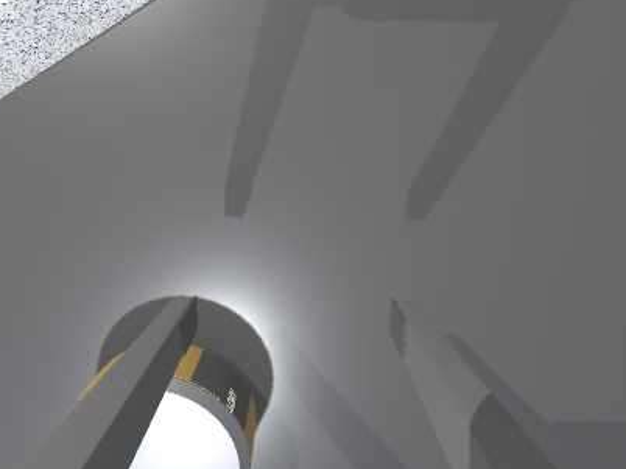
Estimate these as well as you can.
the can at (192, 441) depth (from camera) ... 173 millimeters.
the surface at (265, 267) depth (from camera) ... 191 millimeters.
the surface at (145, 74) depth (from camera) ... 167 millimeters.
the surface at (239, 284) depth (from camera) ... 193 millimeters.
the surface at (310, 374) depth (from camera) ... 206 millimeters.
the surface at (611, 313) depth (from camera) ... 204 millimeters.
